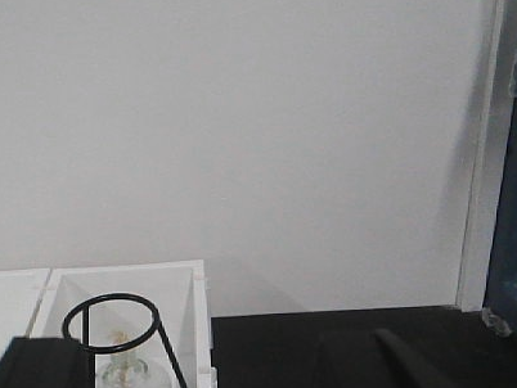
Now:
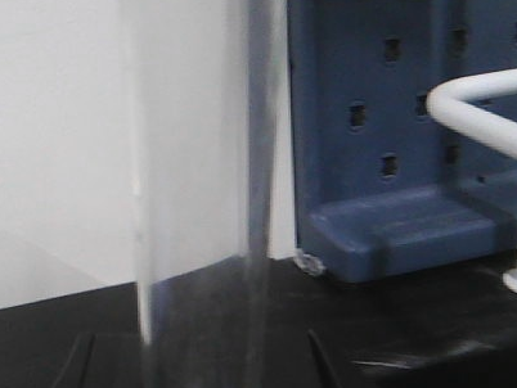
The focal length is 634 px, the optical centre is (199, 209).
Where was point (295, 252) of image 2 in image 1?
[482, 309]
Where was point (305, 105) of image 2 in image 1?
[516, 186]
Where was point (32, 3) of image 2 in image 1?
[290, 84]
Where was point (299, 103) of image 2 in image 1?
[510, 183]
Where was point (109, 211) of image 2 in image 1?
[321, 251]
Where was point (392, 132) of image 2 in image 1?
out of view
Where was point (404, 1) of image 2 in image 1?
out of view
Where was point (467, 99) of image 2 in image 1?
out of view
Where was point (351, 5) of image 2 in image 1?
out of view
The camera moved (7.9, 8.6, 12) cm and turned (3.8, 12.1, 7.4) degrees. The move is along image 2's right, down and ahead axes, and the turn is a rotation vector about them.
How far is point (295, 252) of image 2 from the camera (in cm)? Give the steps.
Match in image 1: (482, 309)
Lens distortion: small
Without the rotation = (482, 309) rotated by (-3.8, -12.1, -7.4) degrees = (348, 317)
Parallax in y = 317 - 252 = 65 px
Pixels from centre = 317 - 209 = 108 px
Depth = (focal length * move down - pixels from centre * move ahead) / parallax = (634 * 8.6 - 108 * 12) / 65 = (5452.4 - 1296) / 65 = 4156.4 / 65 = 63.9 cm
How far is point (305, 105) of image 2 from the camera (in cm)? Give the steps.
Match in image 1: (516, 186)
Lens distortion: small
Without the rotation = (516, 186) rotated by (-3.8, -12.1, -7.4) degrees = (360, 199)
Parallax in y = 199 - 105 = 94 px
Pixels from centre = 199 - 209 = -10 px
Depth = (focal length * move down - pixels from centre * move ahead) / parallax = (634 * 8.6 - (-10) * 12) / 94 = (5452.4 - (-120)) / 94 = 5572.4 / 94 = 59.3 cm
